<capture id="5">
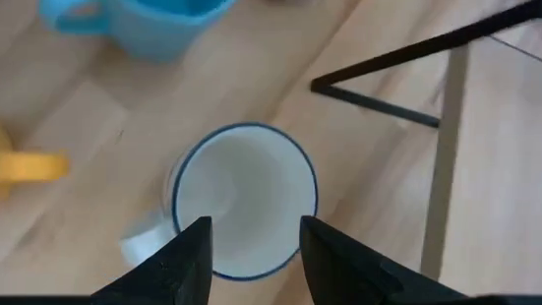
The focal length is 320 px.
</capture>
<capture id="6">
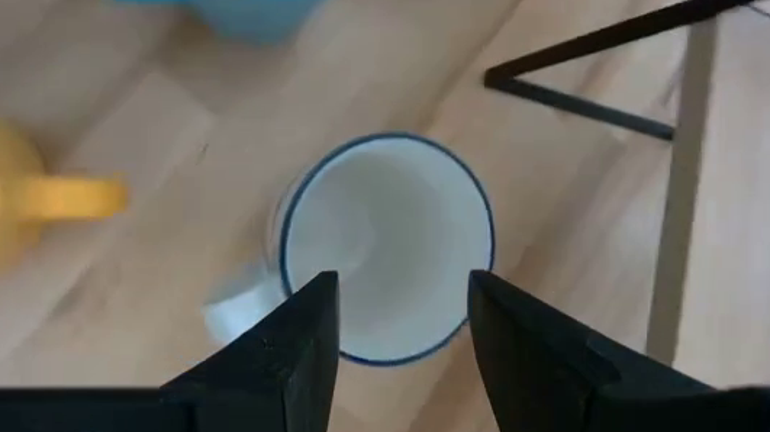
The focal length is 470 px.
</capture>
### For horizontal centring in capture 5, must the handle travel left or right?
Right.

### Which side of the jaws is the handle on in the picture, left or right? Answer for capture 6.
Left.

